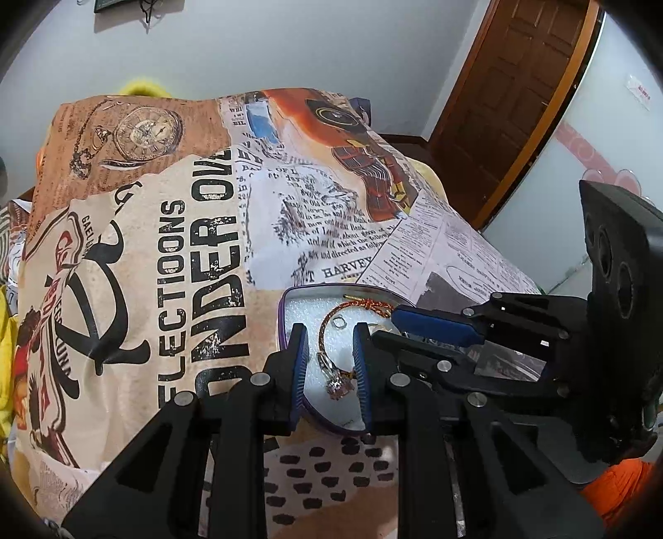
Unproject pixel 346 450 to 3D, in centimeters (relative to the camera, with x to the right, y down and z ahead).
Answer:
(0.9, 11.3, 12.8)

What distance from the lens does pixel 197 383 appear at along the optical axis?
121 millimetres

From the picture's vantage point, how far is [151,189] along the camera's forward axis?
0.182 metres

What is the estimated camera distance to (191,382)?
0.394ft

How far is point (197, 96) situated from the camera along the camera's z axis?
0.862 meters

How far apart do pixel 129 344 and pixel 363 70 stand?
161.6 cm

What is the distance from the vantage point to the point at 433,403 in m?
0.064

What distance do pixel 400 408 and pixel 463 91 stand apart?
2115mm

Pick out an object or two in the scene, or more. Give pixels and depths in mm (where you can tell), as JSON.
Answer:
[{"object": "cloth", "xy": [166, 257], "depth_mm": 167}, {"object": "red-orange braided cord", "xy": [356, 306]}, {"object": "small silver ring", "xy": [339, 322]}, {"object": "purple-rimmed tin", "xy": [290, 297], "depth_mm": 160}, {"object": "gem ring", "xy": [337, 384]}, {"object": "brown door", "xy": [518, 95], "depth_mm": 1030}]

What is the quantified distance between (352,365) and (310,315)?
42 millimetres

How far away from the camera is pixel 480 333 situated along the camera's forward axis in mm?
118

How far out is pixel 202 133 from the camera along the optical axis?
35.2 cm

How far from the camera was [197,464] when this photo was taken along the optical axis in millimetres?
48

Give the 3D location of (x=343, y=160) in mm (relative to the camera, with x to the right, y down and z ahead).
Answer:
(19, -178, 397)

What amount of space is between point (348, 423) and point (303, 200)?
7.50 inches

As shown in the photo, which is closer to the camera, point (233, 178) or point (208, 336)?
point (208, 336)

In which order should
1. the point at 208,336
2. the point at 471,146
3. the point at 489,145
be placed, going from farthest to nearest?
1. the point at 471,146
2. the point at 489,145
3. the point at 208,336

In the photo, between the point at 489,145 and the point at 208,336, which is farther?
the point at 489,145
